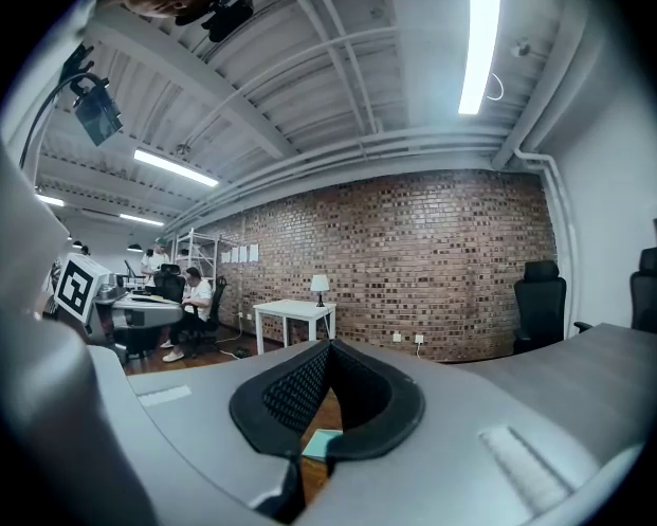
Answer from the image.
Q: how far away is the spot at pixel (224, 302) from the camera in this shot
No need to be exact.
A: 287 centimetres.
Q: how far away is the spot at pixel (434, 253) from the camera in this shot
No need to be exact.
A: 156 centimetres.
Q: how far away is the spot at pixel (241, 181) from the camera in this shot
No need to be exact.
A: 217 centimetres.
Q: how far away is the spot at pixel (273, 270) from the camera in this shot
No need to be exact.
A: 240 centimetres.
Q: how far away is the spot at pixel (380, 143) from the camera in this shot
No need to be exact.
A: 160 centimetres.
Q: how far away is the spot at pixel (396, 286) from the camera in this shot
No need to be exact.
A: 170 centimetres.
